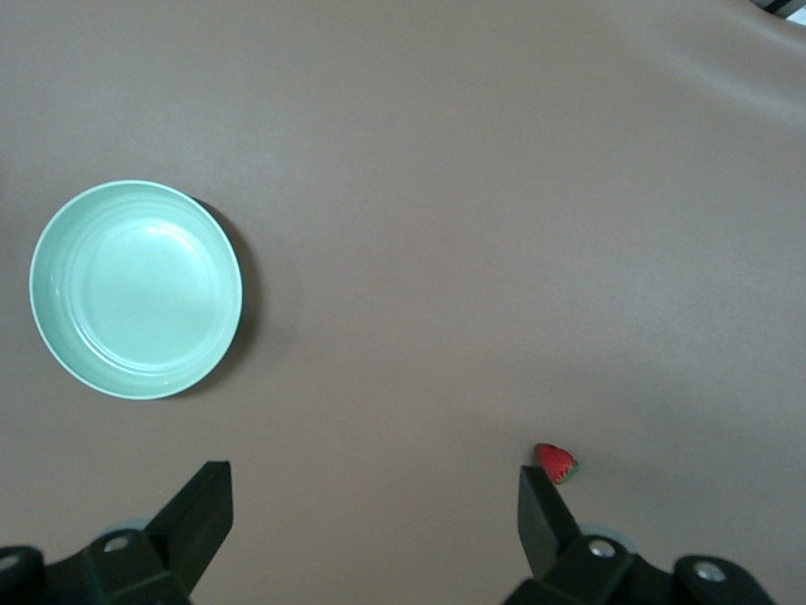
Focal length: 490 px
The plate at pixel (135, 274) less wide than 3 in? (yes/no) No.
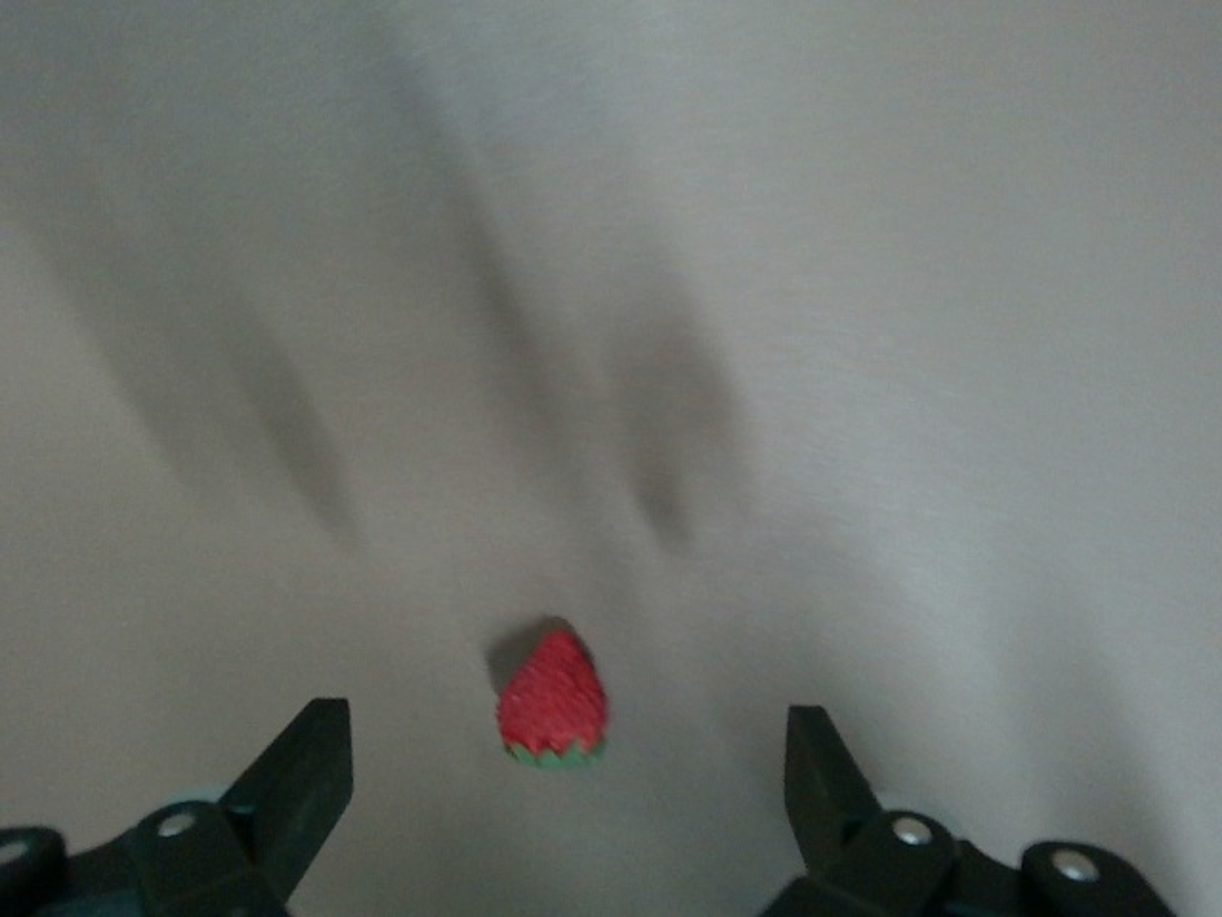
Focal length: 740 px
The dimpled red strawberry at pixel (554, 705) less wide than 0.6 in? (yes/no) No.
